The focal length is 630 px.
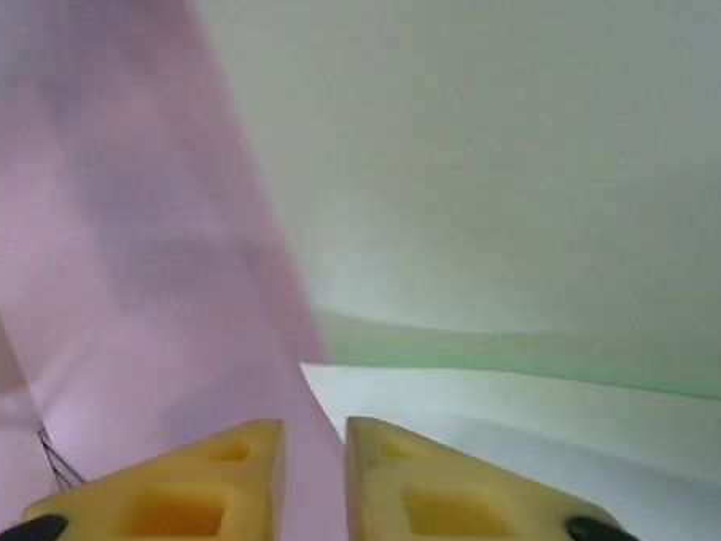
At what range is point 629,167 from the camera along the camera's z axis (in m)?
0.085

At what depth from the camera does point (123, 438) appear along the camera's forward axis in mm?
360

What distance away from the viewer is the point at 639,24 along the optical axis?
0.252 ft

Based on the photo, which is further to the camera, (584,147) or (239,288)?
(239,288)

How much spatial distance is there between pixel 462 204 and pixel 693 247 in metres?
0.036

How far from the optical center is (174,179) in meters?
0.185

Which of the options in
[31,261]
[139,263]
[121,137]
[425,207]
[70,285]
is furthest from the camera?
[31,261]

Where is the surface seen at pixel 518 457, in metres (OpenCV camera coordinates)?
(0.029, 0.035, 0.123)

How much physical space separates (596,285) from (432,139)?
0.035 meters

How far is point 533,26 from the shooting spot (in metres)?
0.086

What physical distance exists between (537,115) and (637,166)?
0.016 meters

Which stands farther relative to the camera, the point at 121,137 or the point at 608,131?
the point at 121,137

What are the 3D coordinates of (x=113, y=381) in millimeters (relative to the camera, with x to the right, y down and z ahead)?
(-133, 60, 331)

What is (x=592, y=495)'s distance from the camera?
0.112 meters

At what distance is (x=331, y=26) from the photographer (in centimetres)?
11.3

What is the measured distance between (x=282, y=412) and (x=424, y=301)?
0.084m

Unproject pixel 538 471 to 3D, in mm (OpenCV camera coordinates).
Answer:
(32, 37, 120)

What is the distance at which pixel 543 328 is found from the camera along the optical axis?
0.106 meters

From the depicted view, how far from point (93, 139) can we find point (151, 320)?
0.247 feet

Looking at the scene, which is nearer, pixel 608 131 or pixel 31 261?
pixel 608 131

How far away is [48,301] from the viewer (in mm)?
383

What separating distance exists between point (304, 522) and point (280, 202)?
116mm

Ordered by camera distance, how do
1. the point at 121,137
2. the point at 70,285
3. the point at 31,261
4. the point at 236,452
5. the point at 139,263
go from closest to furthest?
the point at 236,452 → the point at 121,137 → the point at 139,263 → the point at 70,285 → the point at 31,261
